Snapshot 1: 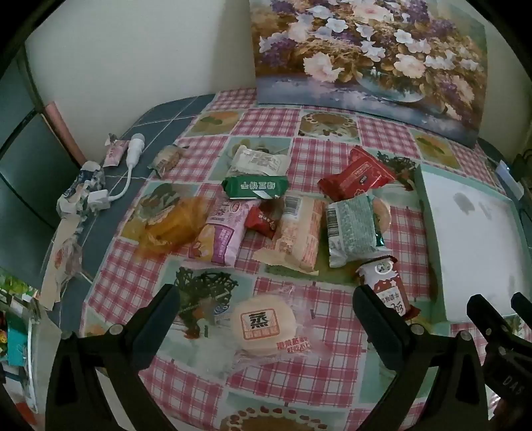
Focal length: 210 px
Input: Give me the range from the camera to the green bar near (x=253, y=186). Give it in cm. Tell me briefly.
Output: 22.7 cm from the camera.
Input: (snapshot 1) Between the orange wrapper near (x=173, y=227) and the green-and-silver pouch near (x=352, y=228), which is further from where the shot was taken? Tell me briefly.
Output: The orange wrapper is further away.
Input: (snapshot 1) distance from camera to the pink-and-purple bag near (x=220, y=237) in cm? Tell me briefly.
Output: Close to 20.3 cm.
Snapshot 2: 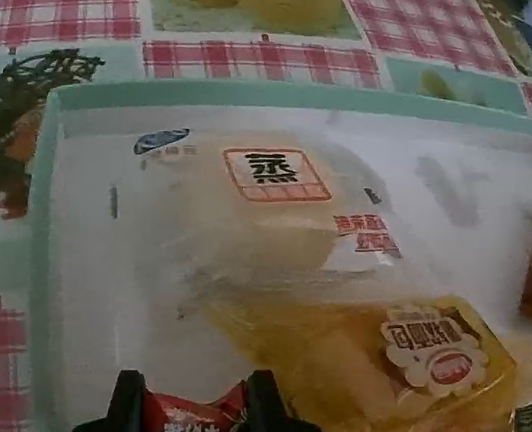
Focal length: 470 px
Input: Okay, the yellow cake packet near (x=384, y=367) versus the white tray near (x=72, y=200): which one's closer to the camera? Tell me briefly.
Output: Going with the yellow cake packet.
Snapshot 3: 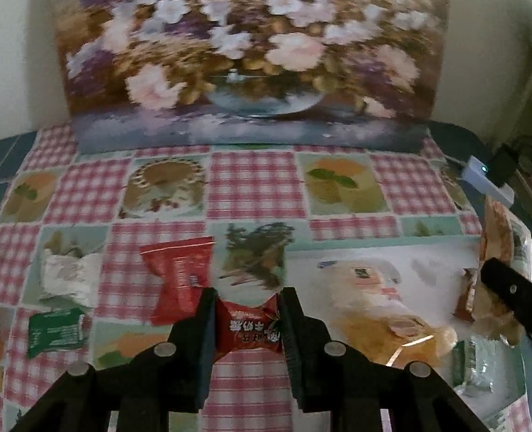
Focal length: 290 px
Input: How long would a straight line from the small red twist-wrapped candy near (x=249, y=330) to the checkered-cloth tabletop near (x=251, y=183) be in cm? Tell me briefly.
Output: Around 28.6 cm, point to point.
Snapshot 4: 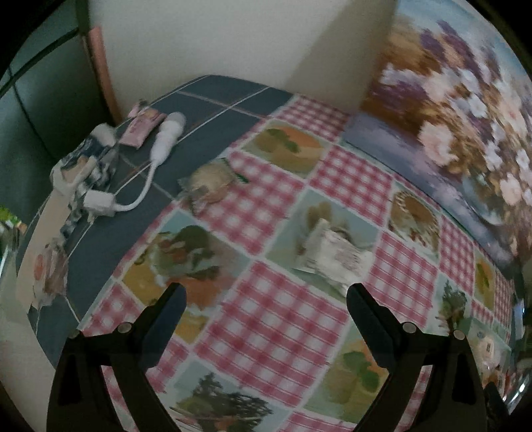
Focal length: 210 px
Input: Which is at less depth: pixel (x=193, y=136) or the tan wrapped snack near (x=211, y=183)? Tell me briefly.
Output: The tan wrapped snack near (x=211, y=183) is closer.
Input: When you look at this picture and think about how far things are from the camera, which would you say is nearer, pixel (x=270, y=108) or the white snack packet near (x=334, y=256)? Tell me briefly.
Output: Looks like the white snack packet near (x=334, y=256).
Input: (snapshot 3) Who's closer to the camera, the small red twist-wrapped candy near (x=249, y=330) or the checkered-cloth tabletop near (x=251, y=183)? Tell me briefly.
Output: The small red twist-wrapped candy, I think.
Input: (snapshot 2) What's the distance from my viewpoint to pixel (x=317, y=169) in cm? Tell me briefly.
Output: Approximately 14.9 cm.
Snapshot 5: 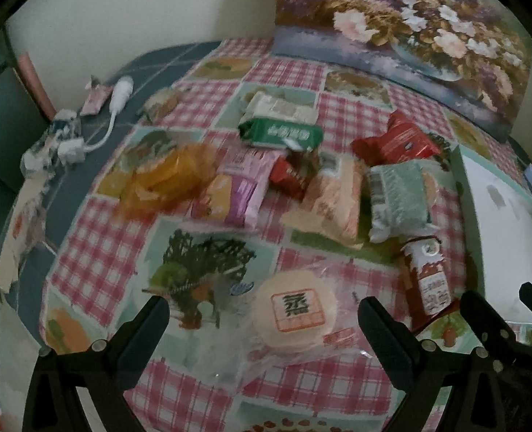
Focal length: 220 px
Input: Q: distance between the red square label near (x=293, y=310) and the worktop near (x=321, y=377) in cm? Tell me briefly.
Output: They're about 6.8 cm apart.
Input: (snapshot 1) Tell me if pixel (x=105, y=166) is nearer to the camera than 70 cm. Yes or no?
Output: Yes
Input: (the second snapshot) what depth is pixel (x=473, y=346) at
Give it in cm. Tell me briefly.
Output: About 13.6 cm from the camera.
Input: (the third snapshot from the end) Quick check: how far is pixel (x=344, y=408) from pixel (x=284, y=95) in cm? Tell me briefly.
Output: About 39.3 cm, straight-line.
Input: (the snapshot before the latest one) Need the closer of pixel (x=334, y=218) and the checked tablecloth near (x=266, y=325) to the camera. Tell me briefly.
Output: The closer one is the checked tablecloth near (x=266, y=325).
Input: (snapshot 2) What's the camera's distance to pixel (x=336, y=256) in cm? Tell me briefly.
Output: I'd estimate 13.6 cm.
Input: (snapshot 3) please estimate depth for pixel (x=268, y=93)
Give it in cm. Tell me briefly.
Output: That's 37.8 cm.
